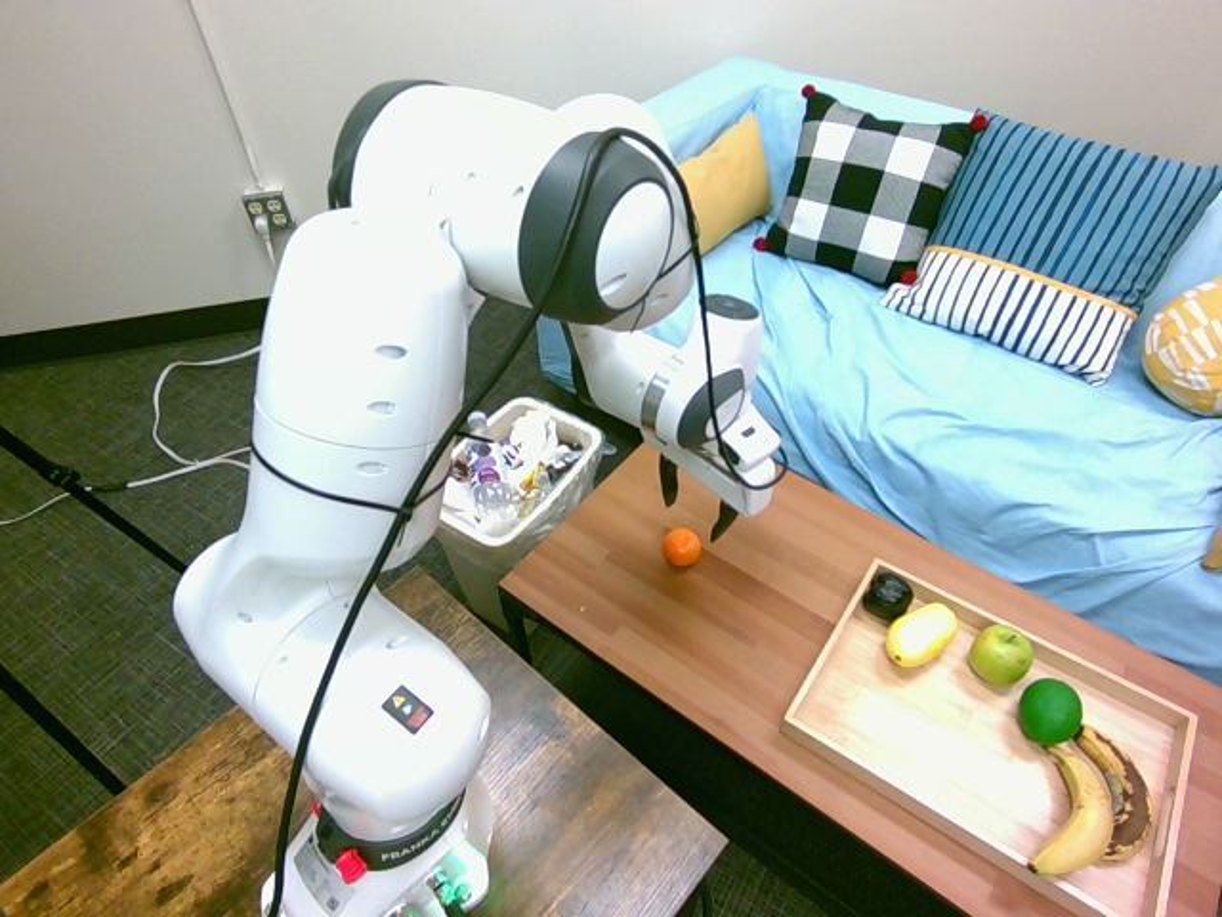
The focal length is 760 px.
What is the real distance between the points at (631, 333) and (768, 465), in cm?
23.4
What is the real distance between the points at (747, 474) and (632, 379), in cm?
19.4
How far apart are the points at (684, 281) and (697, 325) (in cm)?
22.1
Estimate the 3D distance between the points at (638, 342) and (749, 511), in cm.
25.8
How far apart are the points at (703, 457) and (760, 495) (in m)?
0.09
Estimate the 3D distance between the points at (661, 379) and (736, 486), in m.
0.21
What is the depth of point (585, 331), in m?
0.74
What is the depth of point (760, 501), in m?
0.92
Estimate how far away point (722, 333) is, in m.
0.80
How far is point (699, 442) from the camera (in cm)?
80.5
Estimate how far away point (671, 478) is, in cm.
103.9
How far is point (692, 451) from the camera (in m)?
0.96
